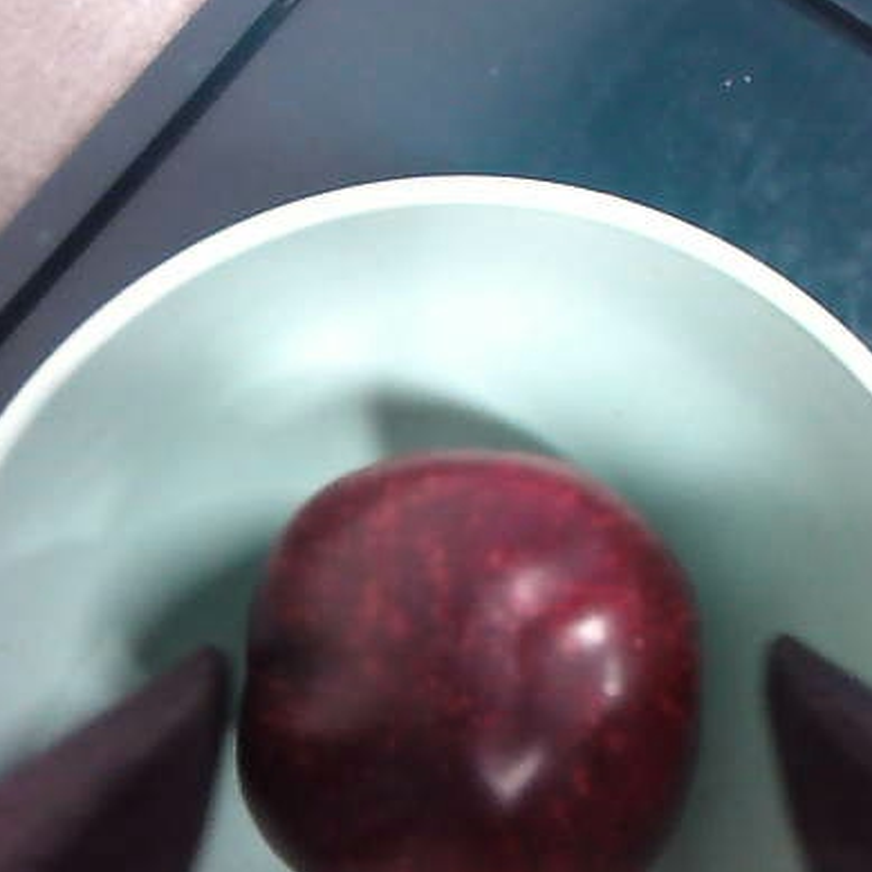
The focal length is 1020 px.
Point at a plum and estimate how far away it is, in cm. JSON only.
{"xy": [474, 781], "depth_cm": 10.3}
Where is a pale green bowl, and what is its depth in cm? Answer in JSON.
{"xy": [442, 337], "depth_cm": 15.0}
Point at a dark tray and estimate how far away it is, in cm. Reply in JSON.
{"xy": [666, 66], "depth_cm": 18.9}
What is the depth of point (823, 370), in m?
0.121
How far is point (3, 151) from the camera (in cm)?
18.4
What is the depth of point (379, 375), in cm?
15.5
